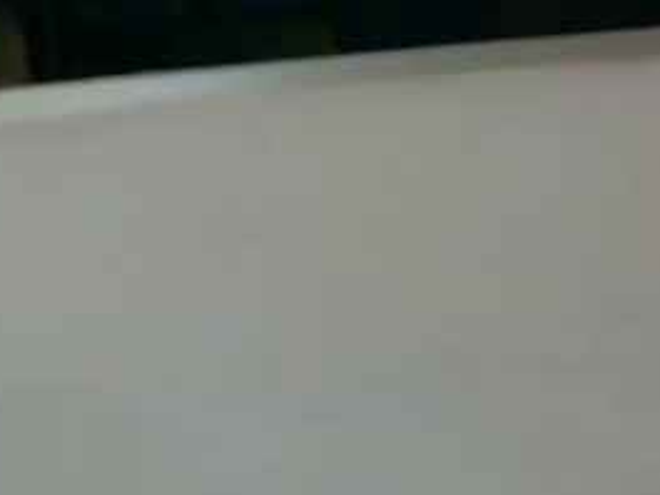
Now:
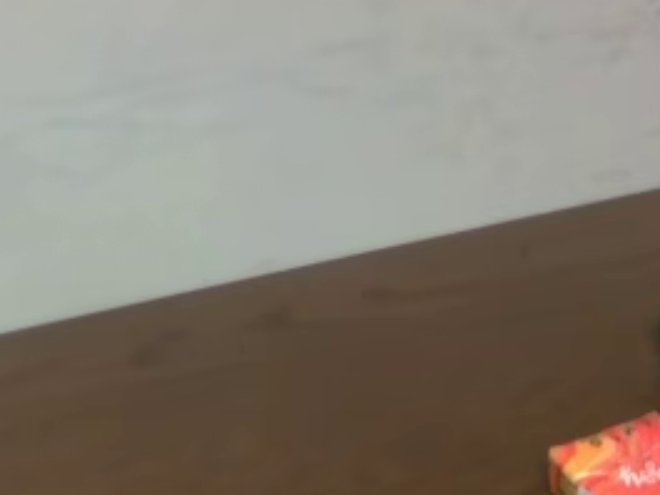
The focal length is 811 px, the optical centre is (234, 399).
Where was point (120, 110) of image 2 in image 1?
[228, 390]
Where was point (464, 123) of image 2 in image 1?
[538, 432]
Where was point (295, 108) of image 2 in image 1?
[383, 404]
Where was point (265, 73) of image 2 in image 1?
[359, 373]
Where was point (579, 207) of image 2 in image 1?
out of view
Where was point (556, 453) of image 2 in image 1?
out of view
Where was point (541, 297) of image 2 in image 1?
out of view
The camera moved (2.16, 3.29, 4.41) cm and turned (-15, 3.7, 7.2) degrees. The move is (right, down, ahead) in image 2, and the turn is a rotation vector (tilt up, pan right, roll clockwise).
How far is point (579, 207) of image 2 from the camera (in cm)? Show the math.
In image 1: out of view, so can't triangulate
Depth ~ 61.7 cm
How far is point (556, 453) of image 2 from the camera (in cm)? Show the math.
In image 1: out of view, so can't triangulate
Depth ~ 34.7 cm
